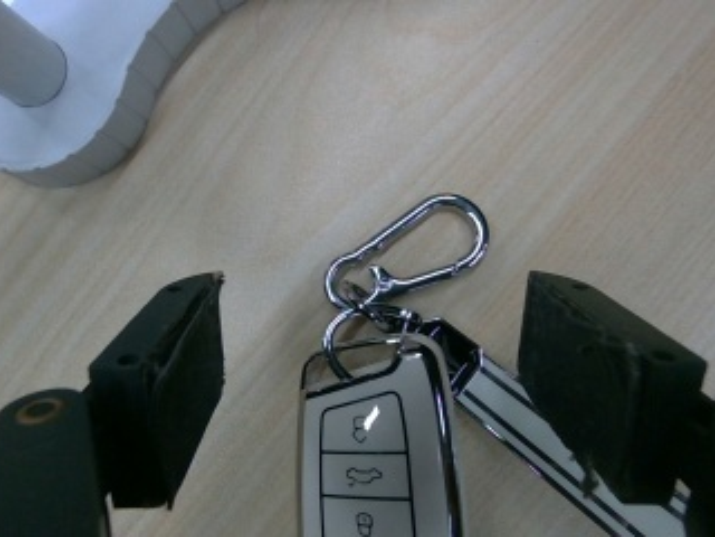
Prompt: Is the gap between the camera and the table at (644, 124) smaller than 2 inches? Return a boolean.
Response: False

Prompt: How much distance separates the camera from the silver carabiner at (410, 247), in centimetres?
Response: Approx. 13.5 centimetres.

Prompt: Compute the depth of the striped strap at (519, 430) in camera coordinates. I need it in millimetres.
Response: Approx. 120 millimetres.

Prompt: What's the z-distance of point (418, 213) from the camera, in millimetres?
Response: Approx. 134 millimetres.

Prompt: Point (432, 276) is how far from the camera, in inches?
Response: Approx. 5.2 inches.

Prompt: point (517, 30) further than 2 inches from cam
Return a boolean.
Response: True

